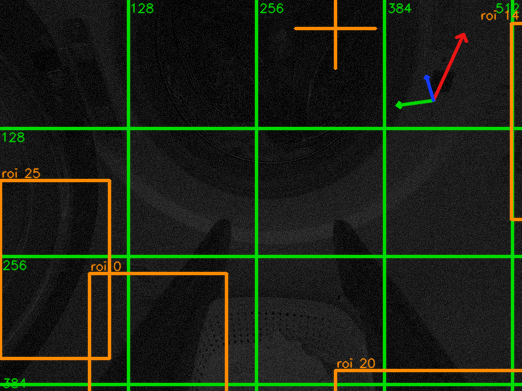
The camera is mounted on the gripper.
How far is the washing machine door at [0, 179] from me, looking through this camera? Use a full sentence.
The distance between the camera and the washing machine door at [0, 179] comes out to 256 millimeters.
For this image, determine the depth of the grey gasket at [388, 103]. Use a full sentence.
The depth of the grey gasket at [388, 103] is 289 millimeters.
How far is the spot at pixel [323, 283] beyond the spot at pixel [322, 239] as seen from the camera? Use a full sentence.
Depth-wise, the spot at pixel [323, 283] exceeds the spot at pixel [322, 239] by 68 millimeters.
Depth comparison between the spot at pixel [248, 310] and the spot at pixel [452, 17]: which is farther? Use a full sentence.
Between the spot at pixel [452, 17] and the spot at pixel [248, 310], the one that lies farther from the camera is the spot at pixel [248, 310].
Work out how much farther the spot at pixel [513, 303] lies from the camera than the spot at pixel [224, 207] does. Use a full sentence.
The spot at pixel [513, 303] sits deeper in the scene than the spot at pixel [224, 207], by 120 millimeters.
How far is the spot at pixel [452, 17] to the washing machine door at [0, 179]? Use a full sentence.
The Euclidean distance from the spot at pixel [452, 17] to the washing machine door at [0, 179] measures 456 millimeters.
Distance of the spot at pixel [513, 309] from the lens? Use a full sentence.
The camera sees the spot at pixel [513, 309] at a depth of 532 millimeters.
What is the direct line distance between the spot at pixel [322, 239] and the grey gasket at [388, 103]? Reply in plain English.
Straight-line distance, the spot at pixel [322, 239] to the grey gasket at [388, 103]: 215 millimeters.
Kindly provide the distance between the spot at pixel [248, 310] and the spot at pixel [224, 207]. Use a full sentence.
A string stretched from the spot at pixel [248, 310] to the spot at pixel [224, 207] would measure 188 millimeters.
